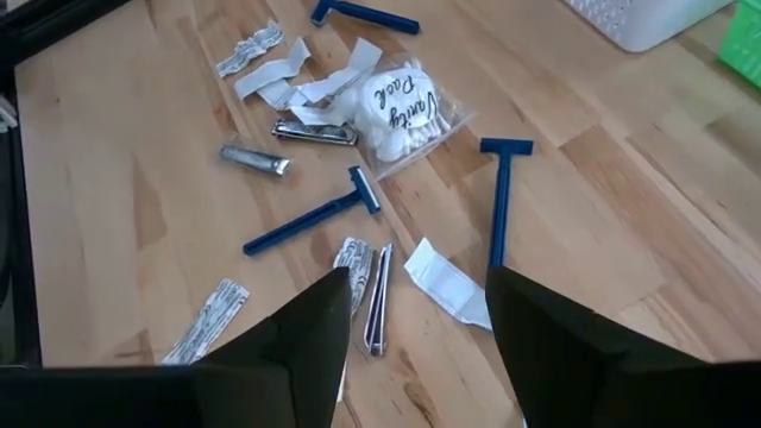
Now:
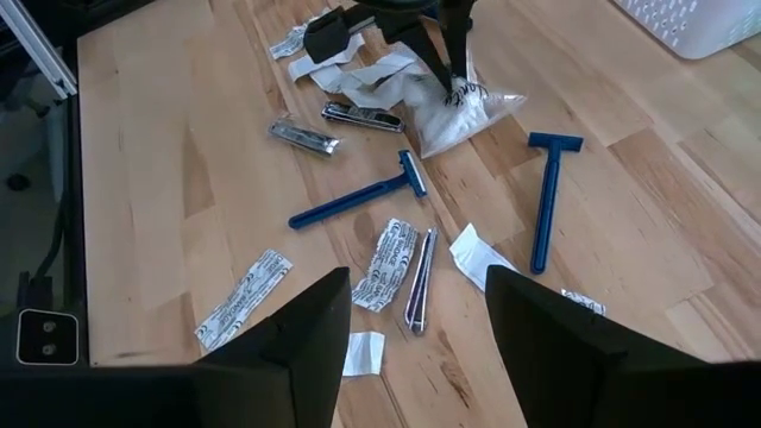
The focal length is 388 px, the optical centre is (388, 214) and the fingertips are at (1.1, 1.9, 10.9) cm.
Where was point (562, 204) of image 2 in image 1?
[516, 211]
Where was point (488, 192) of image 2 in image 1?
[442, 202]
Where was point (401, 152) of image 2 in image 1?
[351, 169]
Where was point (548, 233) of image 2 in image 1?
[503, 242]
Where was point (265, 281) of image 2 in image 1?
[223, 312]
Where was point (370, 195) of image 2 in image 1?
[324, 215]
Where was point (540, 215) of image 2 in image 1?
[494, 223]
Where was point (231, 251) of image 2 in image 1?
[186, 283]
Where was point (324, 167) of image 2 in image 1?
[276, 188]
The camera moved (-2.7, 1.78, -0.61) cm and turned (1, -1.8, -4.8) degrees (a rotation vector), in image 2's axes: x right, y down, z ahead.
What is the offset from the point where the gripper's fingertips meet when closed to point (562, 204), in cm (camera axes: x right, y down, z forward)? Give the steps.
In image 1: (516, 211)
Lens distortion: small
Corrected for the turn = (516, 211) rotated by (-1, 1.8, 4.8) degrees = (529, 229)
Disparity in x = 529 - 562 = -33 px
Pixels from centre = 529 - 388 = 141 px
Depth = (focal length * move right - pixels from centre * move ahead) / disparity = (388 * (-2.7) - 141 * (-0.61)) / (-33) = (-1047.6 - (-86.01)) / (-33) = -961.59 / (-33) = 29.1 cm
Right of the camera = (x - centre x) * depth / focal length = (562 - 388) * 29.1 / 388 = 13.1 cm
Down from the camera = (y - centre y) * depth / focal length = (204 - 214) * 29.1 / 388 = -0.8 cm
From the fingertips = (right, down, depth) - fingertips = (13.1, -0.8, 29.1) - (1.1, 1.9, 10.9) = (12.0, -2.7, 18.2) cm
Would the fingertips close on that exact spot? no
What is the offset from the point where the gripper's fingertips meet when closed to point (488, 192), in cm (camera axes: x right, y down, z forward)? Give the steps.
In image 1: (442, 202)
Lens distortion: small
Corrected for the turn = (442, 202) rotated by (-1, 1.8, 4.8) degrees = (455, 214)
Disparity in x = 455 - 488 = -33 px
Pixels from centre = 455 - 388 = 67 px
Depth = (focal length * move right - pixels from centre * move ahead) / disparity = (388 * (-2.7) - 67 * (-0.61)) / (-33) = (-1047.6 - (-40.87)) / (-33) = -1006.73 / (-33) = 30.5 cm
Right of the camera = (x - centre x) * depth / focal length = (488 - 388) * 30.5 / 388 = 7.9 cm
Down from the camera = (y - centre y) * depth / focal length = (192 - 214) * 30.5 / 388 = -1.7 cm
From the fingertips = (right, down, depth) - fingertips = (7.9, -1.7, 30.5) - (1.1, 1.9, 10.9) = (6.8, -3.6, 19.6) cm
Would the fingertips close on that exact spot? no
